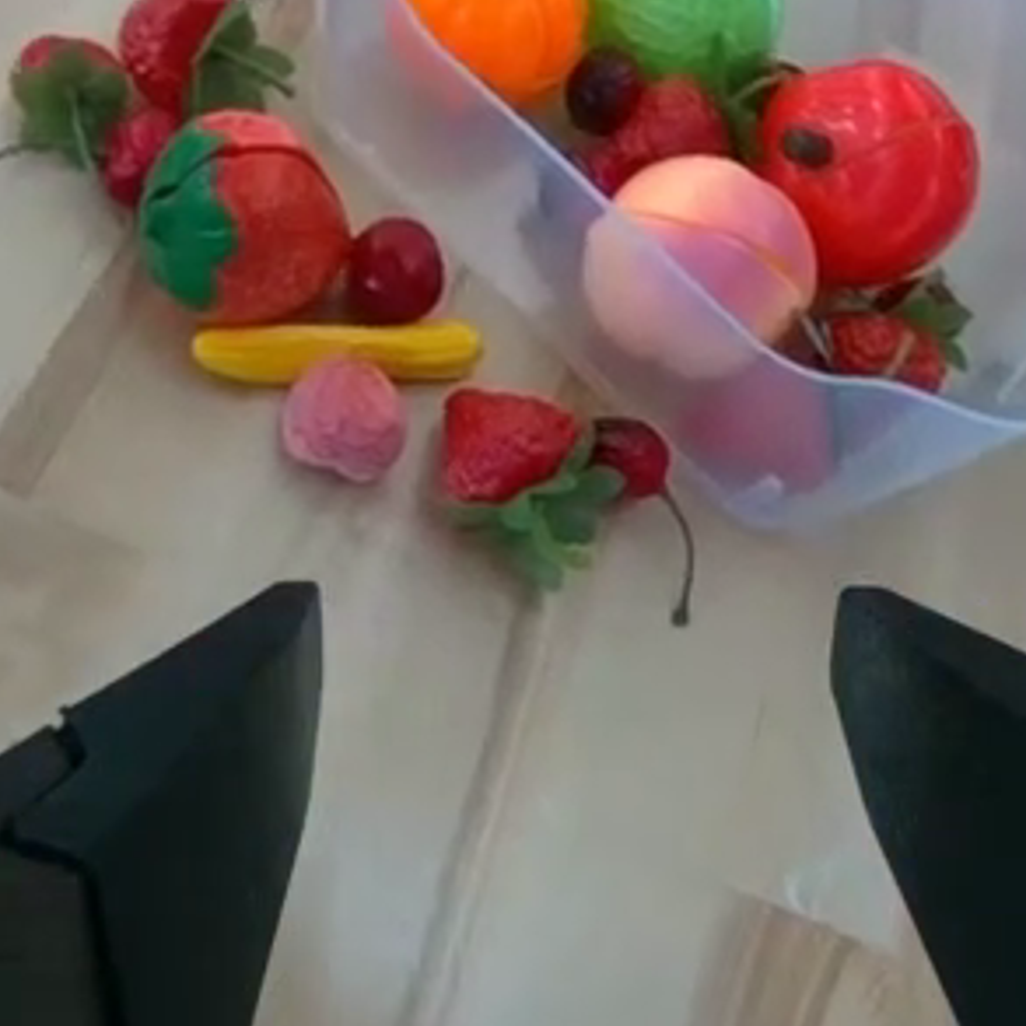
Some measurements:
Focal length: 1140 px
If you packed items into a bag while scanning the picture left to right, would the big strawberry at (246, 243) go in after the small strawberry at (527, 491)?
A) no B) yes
A
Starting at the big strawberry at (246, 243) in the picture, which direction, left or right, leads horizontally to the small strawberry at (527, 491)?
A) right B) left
A
